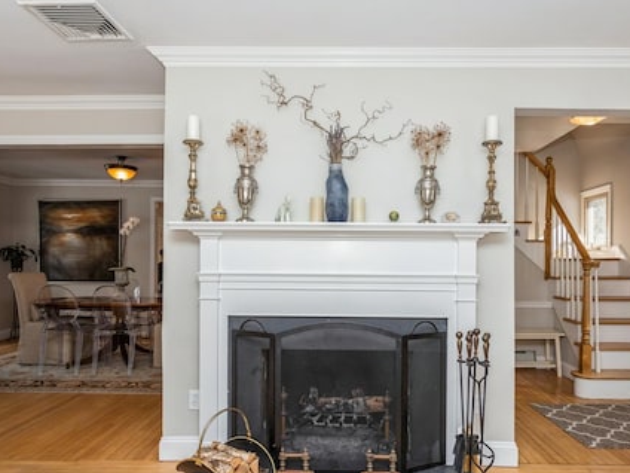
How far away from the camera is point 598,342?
4672mm

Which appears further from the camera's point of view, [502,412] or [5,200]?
[5,200]

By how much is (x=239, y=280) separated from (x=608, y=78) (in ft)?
8.16

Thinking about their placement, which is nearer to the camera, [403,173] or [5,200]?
[403,173]

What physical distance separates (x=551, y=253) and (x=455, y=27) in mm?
3884

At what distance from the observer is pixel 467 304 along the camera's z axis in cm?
295

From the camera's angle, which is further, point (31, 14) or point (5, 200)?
point (5, 200)

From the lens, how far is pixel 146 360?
612 centimetres

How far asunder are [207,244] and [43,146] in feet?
6.67

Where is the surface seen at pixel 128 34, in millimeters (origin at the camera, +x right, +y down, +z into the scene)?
(-1021, -1105, 2991)

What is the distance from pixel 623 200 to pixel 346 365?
4.37 m

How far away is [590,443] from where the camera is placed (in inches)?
130

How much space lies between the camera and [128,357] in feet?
18.6

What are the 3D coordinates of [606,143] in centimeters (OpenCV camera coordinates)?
(342, -108, 600)

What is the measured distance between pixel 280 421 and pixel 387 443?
603 millimetres

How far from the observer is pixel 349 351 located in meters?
2.90

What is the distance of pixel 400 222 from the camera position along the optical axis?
306 centimetres

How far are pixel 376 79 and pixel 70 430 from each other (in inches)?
125

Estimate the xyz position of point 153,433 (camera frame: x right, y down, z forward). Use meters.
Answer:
(-1.11, 1.37, 3.63)

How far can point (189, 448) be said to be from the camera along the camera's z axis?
3131 mm

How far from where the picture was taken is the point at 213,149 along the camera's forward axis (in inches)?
127
